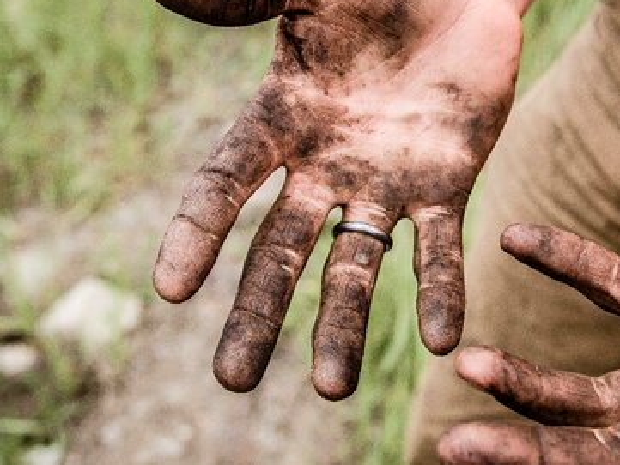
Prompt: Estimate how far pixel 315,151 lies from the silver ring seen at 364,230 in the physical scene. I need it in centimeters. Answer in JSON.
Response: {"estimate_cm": 4.0}

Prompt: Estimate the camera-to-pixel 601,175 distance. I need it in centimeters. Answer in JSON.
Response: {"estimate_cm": 72.5}

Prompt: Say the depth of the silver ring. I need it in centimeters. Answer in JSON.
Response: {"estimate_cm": 60.3}

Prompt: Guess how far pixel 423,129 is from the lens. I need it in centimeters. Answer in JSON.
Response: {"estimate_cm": 63.4}

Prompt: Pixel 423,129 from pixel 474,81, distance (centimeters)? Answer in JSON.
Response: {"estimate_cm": 3.2}

